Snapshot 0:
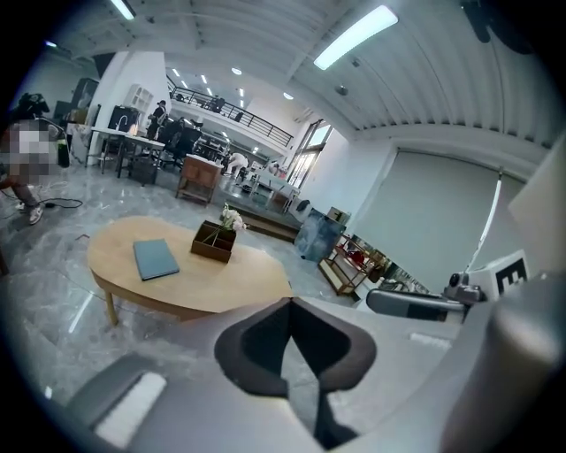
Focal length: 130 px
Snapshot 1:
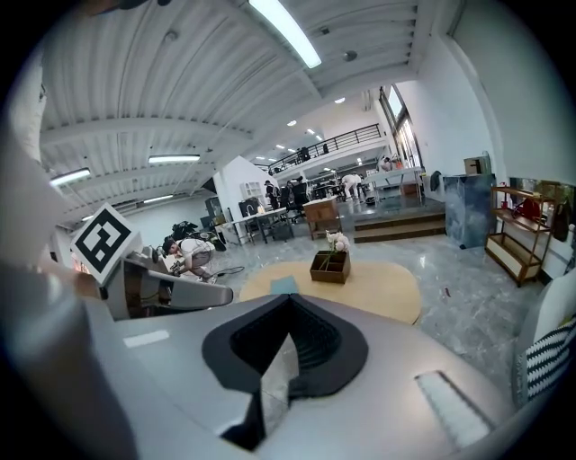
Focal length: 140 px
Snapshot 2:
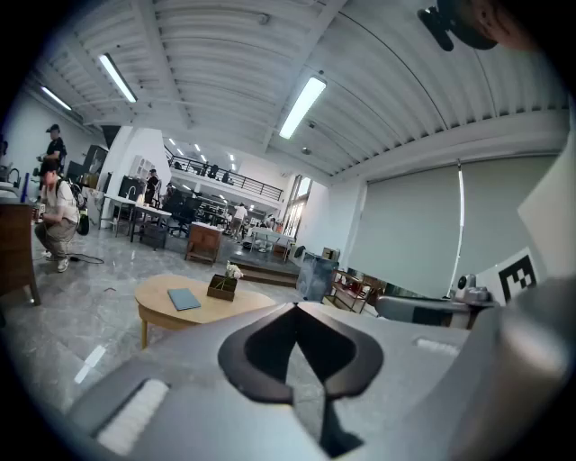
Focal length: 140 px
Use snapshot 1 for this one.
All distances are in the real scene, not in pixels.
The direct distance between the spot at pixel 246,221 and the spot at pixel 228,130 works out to 7.9 feet.
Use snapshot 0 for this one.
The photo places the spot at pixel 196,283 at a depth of 1.4 feet.
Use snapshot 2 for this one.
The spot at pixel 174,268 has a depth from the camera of 5.6 feet.
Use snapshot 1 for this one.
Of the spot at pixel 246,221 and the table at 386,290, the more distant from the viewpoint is the spot at pixel 246,221.
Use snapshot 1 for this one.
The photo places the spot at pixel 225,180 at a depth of 12.9 feet.
